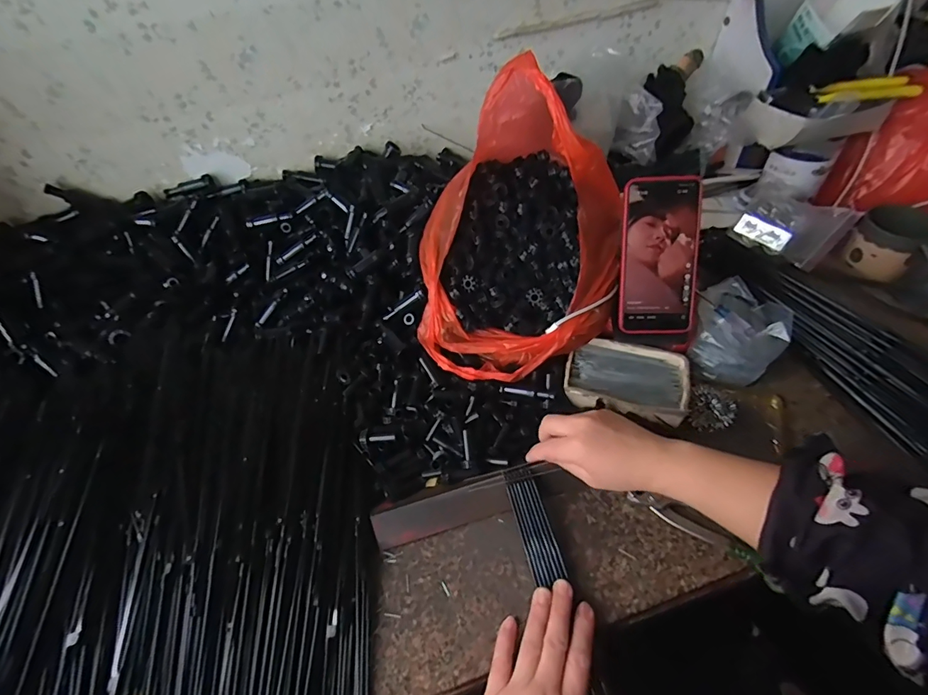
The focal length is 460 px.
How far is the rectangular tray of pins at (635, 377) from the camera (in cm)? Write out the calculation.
Edges: (565, 368), (691, 393)
Actual size across the line of sight ≈ 14.3 cm
Size in pixels = √((691 - 565)² + (393 - 368)²) = 128 px
Depth = focal length · actual size / size in pixels = 460 · 14.3 / 128 = 51.4 cm
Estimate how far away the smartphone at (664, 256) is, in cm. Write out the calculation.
Edges: (664, 176), (654, 335)
Actual size across the line of sight ≈ 17.1 cm
Size in pixels = √((664 - 654)² + (335 - 176)²) = 159 px
Depth = focal length · actual size / size in pixels = 460 · 17.1 / 159 = 49.5 cm
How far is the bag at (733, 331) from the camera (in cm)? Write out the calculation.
Edges: (740, 278), (717, 382)
Actual size across the line of sight ≈ 12.5 cm
Size in pixels = √((740 - 717)² + (382 - 278)²) = 107 px
Depth = focal length · actual size / size in pixels = 460 · 12.5 / 107 = 53.7 cm
